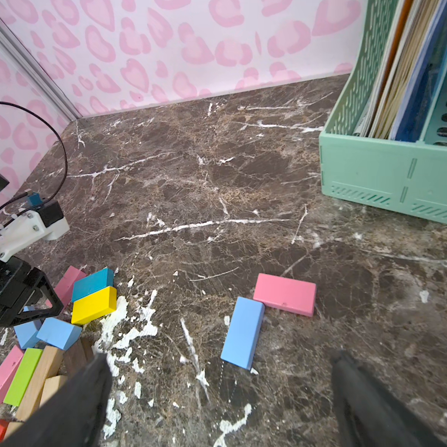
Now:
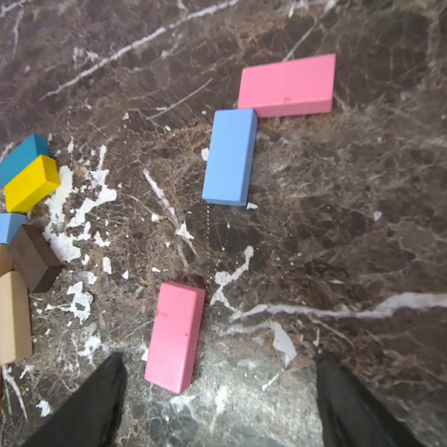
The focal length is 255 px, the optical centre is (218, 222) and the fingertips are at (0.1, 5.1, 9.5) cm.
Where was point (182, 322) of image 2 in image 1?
out of view
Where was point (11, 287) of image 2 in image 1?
[57, 389]
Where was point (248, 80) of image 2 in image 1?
[262, 282]
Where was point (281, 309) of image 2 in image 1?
out of view
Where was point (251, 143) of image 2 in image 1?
[259, 323]
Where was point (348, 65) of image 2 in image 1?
[325, 288]
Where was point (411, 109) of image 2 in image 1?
[362, 331]
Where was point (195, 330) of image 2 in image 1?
out of view
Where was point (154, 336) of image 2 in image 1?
out of view
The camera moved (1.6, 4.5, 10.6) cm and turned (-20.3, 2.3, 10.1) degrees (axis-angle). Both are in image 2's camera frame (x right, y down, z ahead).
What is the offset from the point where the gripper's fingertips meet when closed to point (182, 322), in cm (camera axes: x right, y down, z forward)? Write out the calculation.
In image 1: out of view, so can't triangulate
Depth by eye ~ 16.8 cm
Right of the camera ~ -2.4 cm
Down from the camera ~ 6.1 cm
From the fingertips = (right, down, depth) - fingertips = (-2.4, 6.1, 16.8) - (0.1, 5.1, 9.5) = (-2.5, 1.0, 7.3) cm
Between the fingers? no
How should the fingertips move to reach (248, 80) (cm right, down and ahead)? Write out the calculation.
In image 1: (262, 282)
Lens distortion: small, but non-square pixels can throw off triangulation
Depth by eye ~ 17.7 cm
Right of the camera ~ 2.1 cm
Down from the camera ~ -9.1 cm
From the fingertips = (right, down, depth) - fingertips = (2.1, -9.1, 17.7) - (0.1, 5.1, 9.5) = (2.0, -14.2, 8.2) cm
Between the fingers? no
